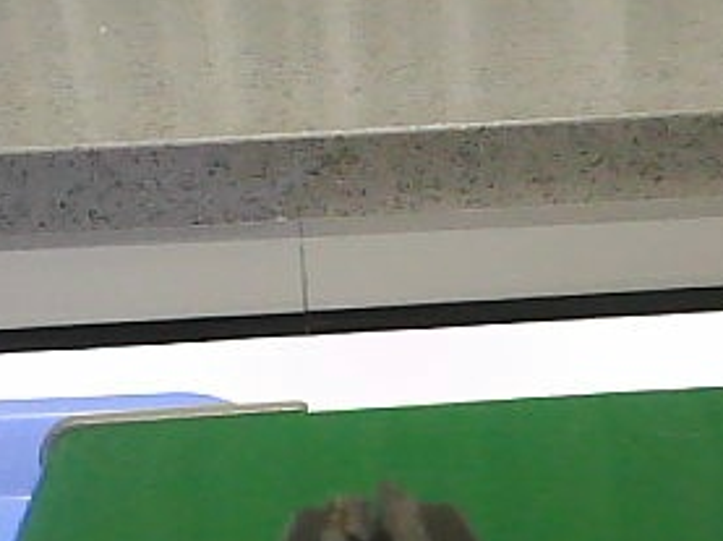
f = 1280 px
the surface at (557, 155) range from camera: 53.8 centimetres
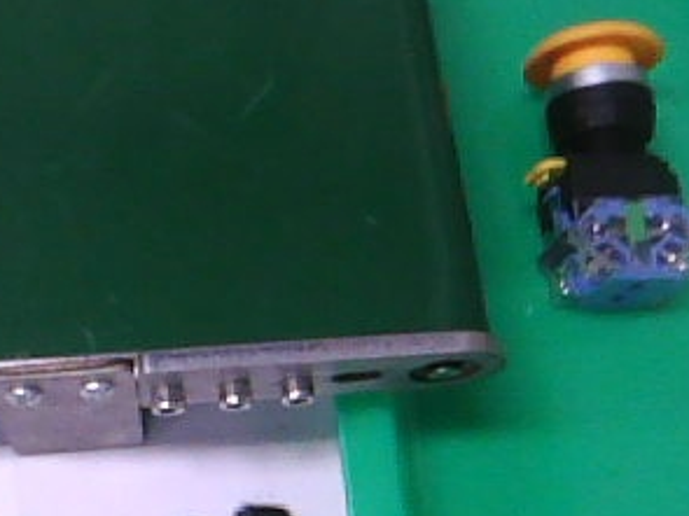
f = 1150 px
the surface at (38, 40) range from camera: 26.4 centimetres
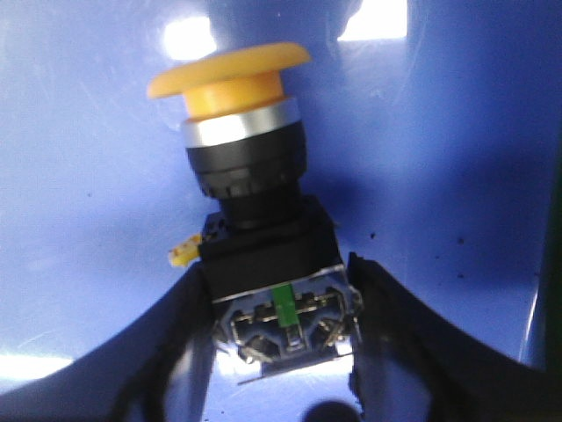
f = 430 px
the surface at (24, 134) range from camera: 12.5 centimetres
